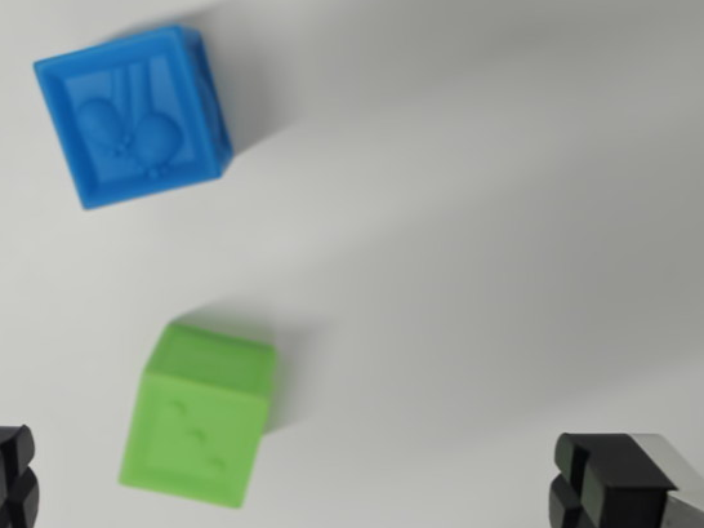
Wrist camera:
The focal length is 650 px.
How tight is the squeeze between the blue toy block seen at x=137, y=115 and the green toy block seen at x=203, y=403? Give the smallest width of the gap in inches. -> 3 in.
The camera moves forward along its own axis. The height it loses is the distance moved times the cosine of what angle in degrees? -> 17°.
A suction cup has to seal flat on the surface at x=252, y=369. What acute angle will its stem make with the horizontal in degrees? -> 1°.
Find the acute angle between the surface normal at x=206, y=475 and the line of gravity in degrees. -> 3°.
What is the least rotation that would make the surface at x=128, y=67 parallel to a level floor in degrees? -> 6°.
